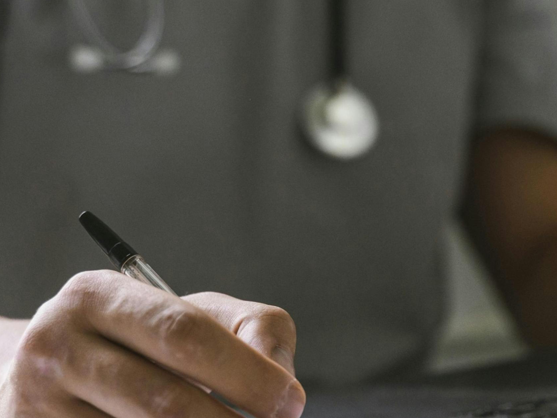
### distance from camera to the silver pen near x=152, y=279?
I'd say 39.1 centimeters.

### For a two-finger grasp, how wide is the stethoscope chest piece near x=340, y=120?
My estimate is 4.4 centimeters.

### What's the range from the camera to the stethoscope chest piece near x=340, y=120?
About 79.2 centimeters.

